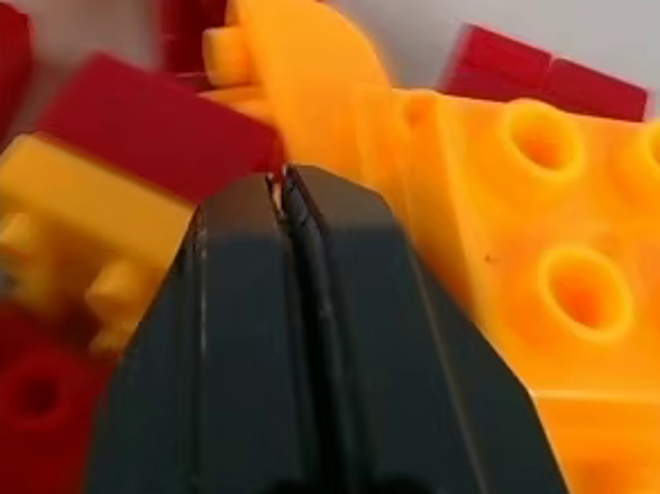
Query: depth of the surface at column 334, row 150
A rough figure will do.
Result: Around 12 cm.
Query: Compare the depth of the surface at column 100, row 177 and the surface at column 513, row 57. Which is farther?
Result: The surface at column 513, row 57 sits farther back.
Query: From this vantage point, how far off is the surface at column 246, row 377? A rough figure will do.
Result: Its depth is about 6 cm.
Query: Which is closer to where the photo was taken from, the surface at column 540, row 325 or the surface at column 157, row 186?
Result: The surface at column 540, row 325, I think.
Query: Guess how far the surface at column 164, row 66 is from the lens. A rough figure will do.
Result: I'd say 15 cm.
